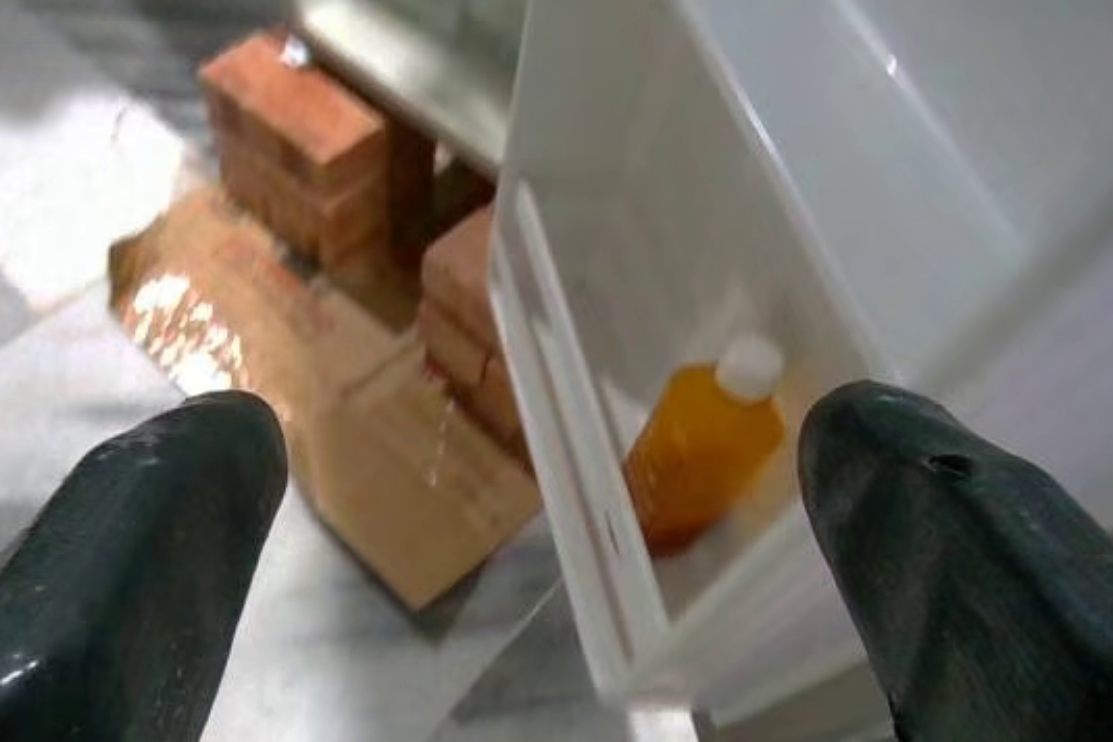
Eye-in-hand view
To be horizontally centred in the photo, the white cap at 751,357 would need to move left.
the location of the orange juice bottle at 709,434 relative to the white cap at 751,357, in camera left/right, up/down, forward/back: 0.02 metres to the left, 0.04 metres down and 0.02 metres forward
